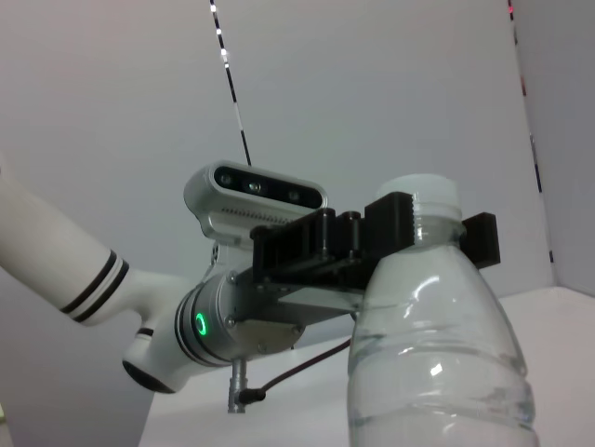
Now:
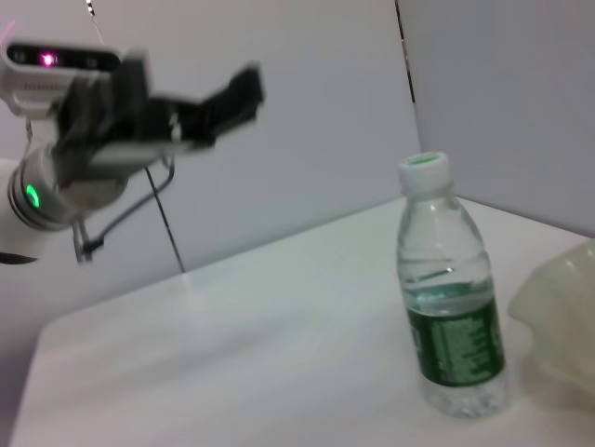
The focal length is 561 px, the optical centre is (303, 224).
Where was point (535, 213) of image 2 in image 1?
out of view
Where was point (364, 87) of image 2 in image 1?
[488, 177]
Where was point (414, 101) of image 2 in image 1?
[540, 194]
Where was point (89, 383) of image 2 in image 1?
out of view
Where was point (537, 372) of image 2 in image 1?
out of view
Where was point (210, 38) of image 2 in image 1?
[338, 126]
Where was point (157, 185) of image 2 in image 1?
hidden
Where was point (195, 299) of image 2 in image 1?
[304, 379]
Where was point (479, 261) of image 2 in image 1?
out of view
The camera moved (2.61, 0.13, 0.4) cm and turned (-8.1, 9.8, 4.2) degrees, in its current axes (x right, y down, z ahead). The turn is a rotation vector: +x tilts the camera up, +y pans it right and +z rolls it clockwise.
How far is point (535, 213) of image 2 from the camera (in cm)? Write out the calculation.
Match in image 1: out of view, so can't triangulate
Estimated depth ~ 67.3 cm
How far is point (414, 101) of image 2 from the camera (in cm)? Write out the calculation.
Match in image 1: (540, 194)
Lens distortion: small
Corrected for the turn = (540, 194) rotated by (8.1, -9.8, -4.2) degrees = (431, 104)
Parallax in x = 431 - 414 = 17 px
Pixels from centre = 431 - 303 = 128 px
Depth = (focal length * move right - pixels from centre * move ahead) / parallax = (561 * 2.61 - 128 * 0.4) / 17 = (1464.21 - 51.2) / 17 = 1413.01 / 17 = 83.1 cm
